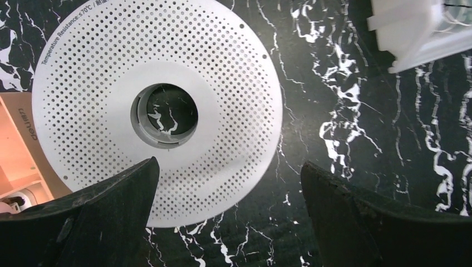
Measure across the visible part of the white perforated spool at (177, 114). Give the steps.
Actual size ≈ 19.8 cm
Edge pixels: (33, 114), (281, 114)
Apparent size = 281 − 33 = 248 px
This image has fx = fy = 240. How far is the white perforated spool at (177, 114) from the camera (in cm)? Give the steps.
Distance from the camera = focal length × actual size ÷ apparent size = 240 × 19.8 ÷ 248 = 19.2 cm
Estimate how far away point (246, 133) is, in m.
0.207
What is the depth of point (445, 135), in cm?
30.9
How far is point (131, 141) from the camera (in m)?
0.196
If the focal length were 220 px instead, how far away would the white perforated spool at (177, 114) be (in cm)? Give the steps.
Distance from the camera = focal length × actual size ÷ apparent size = 220 × 19.8 ÷ 248 = 17.6 cm
